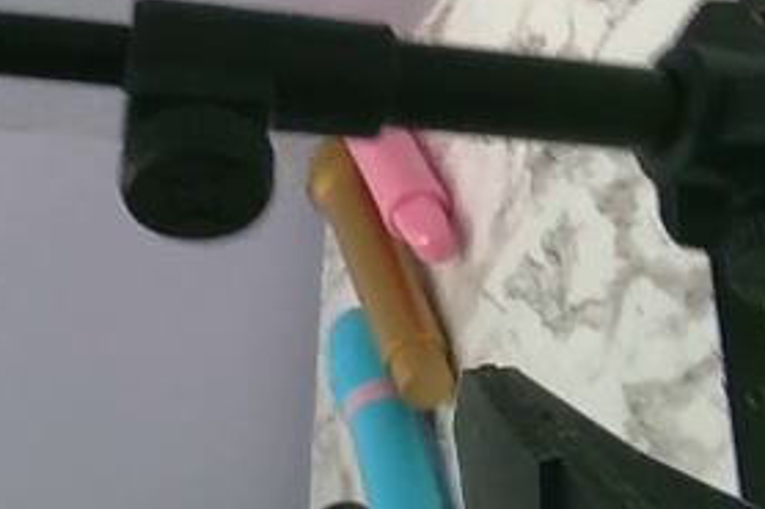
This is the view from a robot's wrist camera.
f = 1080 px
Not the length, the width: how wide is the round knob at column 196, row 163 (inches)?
Approximately 0.9 in.

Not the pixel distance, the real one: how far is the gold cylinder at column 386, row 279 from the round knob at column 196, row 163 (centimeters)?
Approximately 39.6 cm.

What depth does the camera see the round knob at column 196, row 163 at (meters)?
Approximately 0.155 m.

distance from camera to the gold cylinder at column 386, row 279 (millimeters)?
Approximately 543 mm.

